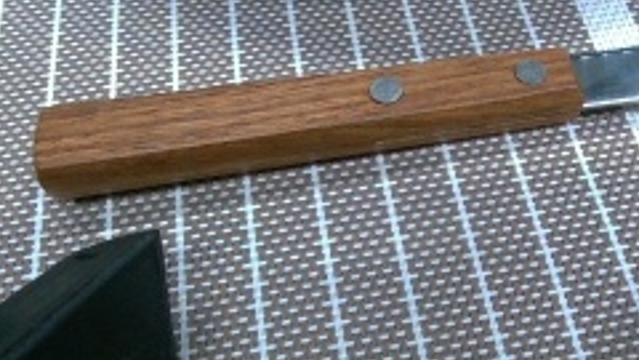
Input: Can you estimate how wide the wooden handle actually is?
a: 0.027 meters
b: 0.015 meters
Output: b
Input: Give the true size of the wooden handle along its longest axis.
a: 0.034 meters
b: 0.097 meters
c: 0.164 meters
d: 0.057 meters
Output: b
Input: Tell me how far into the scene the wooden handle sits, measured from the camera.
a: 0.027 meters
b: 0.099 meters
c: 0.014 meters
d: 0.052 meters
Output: b
